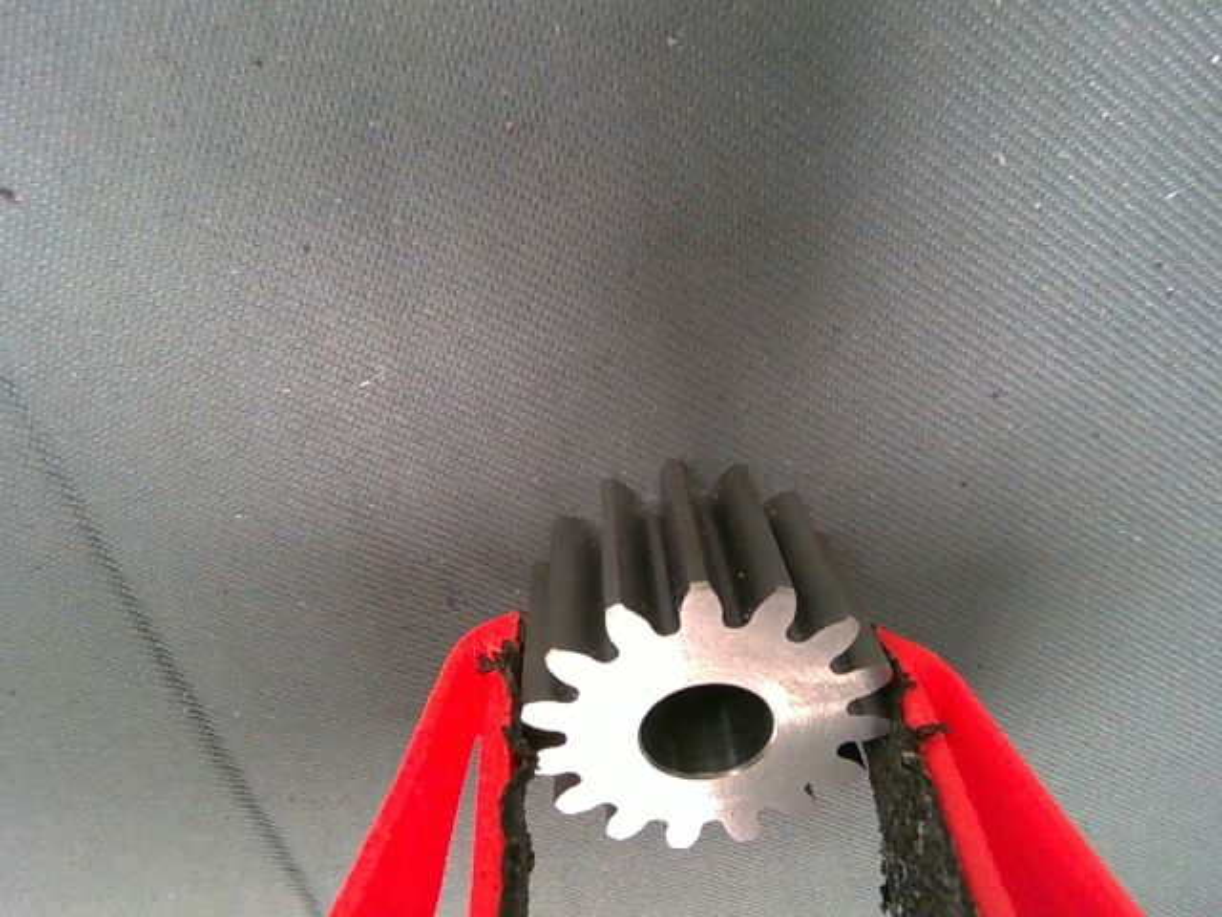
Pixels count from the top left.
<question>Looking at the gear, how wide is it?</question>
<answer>0.036 m</answer>
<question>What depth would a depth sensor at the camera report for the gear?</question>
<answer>0.074 m</answer>
